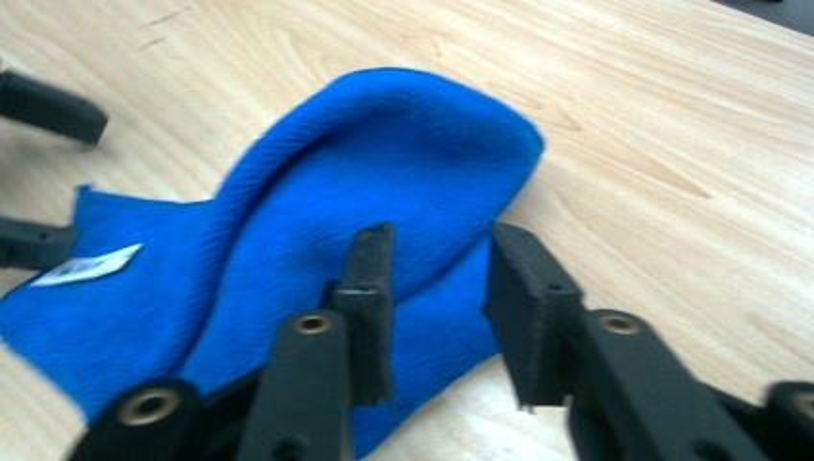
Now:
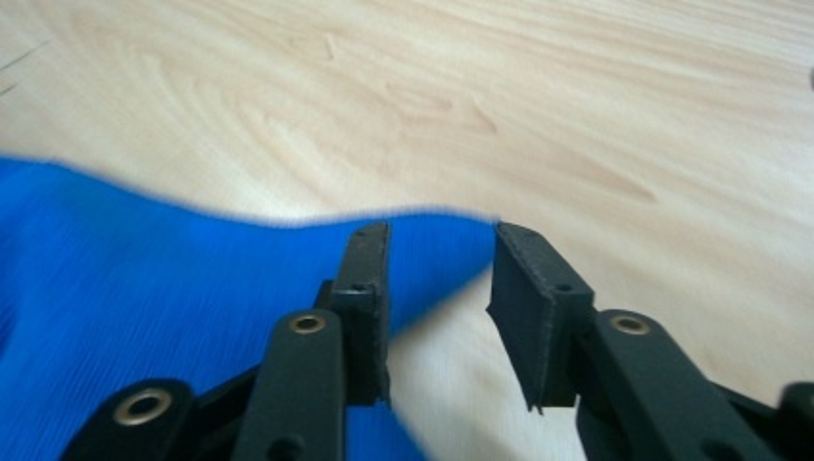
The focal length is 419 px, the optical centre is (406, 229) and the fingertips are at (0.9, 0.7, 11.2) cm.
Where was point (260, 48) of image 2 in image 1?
[378, 39]
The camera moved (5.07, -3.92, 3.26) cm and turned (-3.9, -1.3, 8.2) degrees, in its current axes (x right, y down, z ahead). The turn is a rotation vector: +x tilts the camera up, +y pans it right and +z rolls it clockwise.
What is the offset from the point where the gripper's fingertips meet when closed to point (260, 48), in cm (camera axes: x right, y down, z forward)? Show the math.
Match in image 1: (378, 39)
Lens distortion: small
Corrected for the turn = (378, 39) rotated by (3.9, 1.3, -8.2) degrees = (357, 10)
Disparity in x = 357 − 260 = 97 px
Pixels from centre = 357 − 406 = -49 px
Depth = (focal length × move right − pixels from centre × move ahead) ÷ disparity = (419 × 5.07 − (-49) × 3.26) ÷ 97 = (2124.33 − (-159.74)) ÷ 97 = 2284.07 ÷ 97 = 23.5 cm
Right of the camera = (x − centre x) × depth ÷ focal length = (260 − 406) × 23.5 ÷ 419 = -8.2 cm
Down from the camera = (y − centre y) × depth ÷ focal length = (48 − 229) × 23.5 ÷ 419 = -10.2 cm
Offset = (right, down, depth) − fingertips = (-8.2, -10.2, 23.5) − (0.9, 0.7, 11.2) = (-9.1, -10.9, 12.3) cm
Between the fingers? no
